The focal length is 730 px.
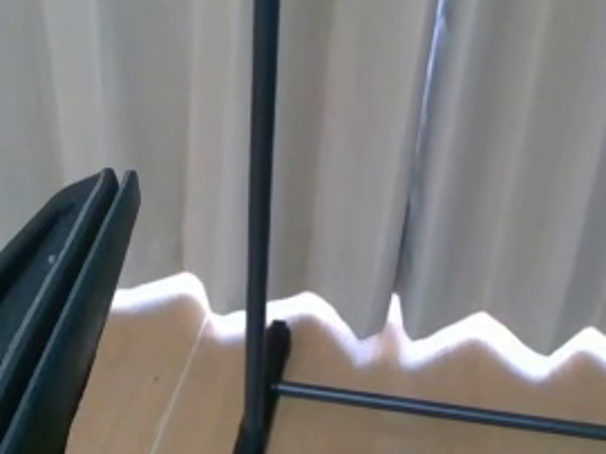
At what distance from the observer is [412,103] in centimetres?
84.0

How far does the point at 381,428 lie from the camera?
956mm

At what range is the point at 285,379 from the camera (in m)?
1.026

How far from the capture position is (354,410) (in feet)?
3.210

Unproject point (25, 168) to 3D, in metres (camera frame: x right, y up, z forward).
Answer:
(-0.394, 0.084, 1.062)

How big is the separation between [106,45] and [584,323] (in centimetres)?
74.1

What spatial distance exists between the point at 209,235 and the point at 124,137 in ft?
0.635

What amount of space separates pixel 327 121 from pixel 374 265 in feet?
0.675

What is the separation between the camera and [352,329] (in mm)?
1083

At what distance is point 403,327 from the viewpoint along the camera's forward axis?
1.065 meters

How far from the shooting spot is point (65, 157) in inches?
41.71

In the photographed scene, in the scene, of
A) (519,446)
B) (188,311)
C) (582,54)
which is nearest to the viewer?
(582,54)

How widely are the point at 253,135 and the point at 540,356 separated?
600 millimetres

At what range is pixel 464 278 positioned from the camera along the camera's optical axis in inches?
39.84

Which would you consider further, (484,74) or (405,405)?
(405,405)

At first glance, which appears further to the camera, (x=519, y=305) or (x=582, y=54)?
(x=519, y=305)

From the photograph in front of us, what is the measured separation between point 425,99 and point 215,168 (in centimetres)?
30.6

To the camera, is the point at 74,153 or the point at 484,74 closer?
the point at 484,74

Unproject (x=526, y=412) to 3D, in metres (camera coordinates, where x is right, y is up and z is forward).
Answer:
(0.306, -0.254, 0.989)

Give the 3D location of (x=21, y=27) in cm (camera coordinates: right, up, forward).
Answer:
(-35.5, 25.2, 93.7)

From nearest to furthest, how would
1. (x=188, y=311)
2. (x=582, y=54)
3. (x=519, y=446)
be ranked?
1. (x=582, y=54)
2. (x=519, y=446)
3. (x=188, y=311)

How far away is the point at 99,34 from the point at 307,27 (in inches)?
9.76

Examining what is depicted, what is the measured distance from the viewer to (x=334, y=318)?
110.0 centimetres
